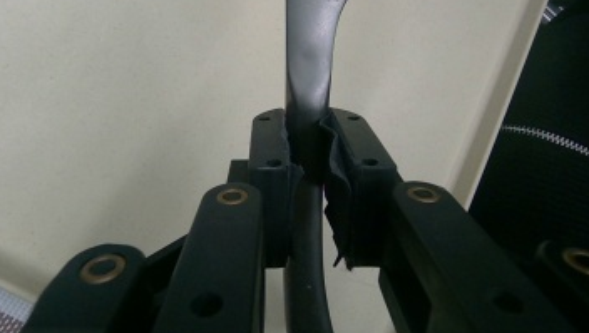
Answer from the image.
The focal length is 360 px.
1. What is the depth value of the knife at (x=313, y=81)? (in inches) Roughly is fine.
About 4 in from the camera.
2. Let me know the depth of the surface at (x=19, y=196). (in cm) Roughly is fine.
Estimated at 14 cm.
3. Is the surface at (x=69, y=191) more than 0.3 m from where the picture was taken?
no
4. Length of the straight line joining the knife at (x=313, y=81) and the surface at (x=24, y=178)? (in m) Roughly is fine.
It's about 0.13 m.
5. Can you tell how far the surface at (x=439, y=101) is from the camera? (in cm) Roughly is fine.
Close to 22 cm.
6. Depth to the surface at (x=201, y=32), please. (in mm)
175 mm from the camera.
